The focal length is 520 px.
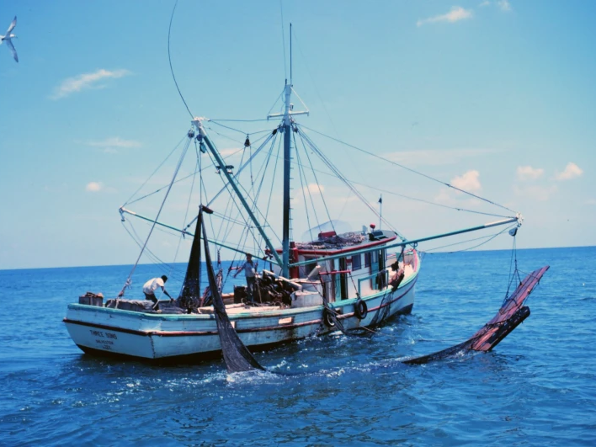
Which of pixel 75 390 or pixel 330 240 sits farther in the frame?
pixel 330 240

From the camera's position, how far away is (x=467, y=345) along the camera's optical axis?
16105 mm

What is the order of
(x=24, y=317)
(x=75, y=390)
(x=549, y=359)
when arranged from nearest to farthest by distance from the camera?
(x=75, y=390) → (x=549, y=359) → (x=24, y=317)

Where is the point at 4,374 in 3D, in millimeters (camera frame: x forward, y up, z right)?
(15107, -4422, -8604)

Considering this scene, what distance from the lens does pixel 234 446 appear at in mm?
9203

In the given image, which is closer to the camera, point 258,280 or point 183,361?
point 183,361

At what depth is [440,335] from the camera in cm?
2121

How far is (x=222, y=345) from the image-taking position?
13.4 m

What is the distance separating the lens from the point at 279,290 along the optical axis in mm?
18414

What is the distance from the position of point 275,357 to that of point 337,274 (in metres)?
5.06

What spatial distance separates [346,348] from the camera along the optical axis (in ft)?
57.5

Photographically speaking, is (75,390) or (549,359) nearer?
(75,390)

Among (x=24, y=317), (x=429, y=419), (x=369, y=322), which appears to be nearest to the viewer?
(x=429, y=419)

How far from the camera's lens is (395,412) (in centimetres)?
1096

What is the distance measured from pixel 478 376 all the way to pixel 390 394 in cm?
291

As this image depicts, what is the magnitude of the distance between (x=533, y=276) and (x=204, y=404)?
11.6m

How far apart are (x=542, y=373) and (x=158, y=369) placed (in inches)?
409

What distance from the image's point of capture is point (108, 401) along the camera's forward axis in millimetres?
11628

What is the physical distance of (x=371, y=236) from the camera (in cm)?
2129

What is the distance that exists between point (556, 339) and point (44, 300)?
4572cm

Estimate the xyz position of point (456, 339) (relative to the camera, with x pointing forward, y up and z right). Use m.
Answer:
(18.70, -4.17, 5.69)

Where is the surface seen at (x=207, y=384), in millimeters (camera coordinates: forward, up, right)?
(12743, -3958, -2227)

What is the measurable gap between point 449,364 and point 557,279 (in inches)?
1713
